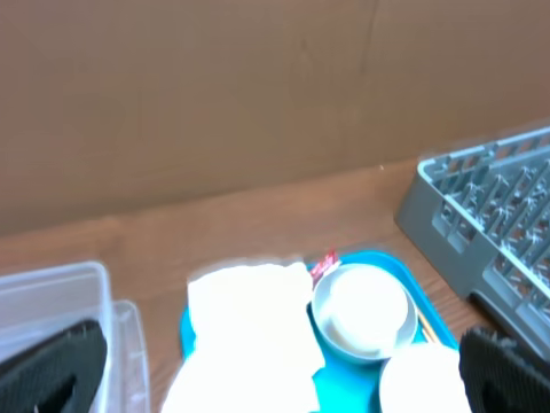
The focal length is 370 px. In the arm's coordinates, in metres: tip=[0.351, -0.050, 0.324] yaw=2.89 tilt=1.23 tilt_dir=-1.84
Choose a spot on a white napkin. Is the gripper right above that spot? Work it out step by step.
White napkin: pixel (253, 363)
Spot straight below the gripper: below the image
Offset right in the image ≈ -0.015 m
Offset up in the image ≈ 0.114 m
Image right, in the arm's axes = (cos(yaw), sin(yaw)) = (cos(2.89), sin(2.89)) = (-0.969, 0.249)
Image up, in the arm's axes = (-sin(yaw), cos(yaw)) = (-0.249, -0.969)
Move = offset right · image right + offset up · image up = -0.015 · (-0.969, 0.249) + 0.114 · (-0.249, -0.969) = (-0.014, -0.114) m
Goal = tip + move = (0.351, -0.050) + (-0.014, -0.114) = (0.337, -0.164) m
Length of the move = √((-0.014)² + (-0.114)²) = 0.115 m
Lined up (within 0.02 m)? 0.115 ≥ 0.02, so no
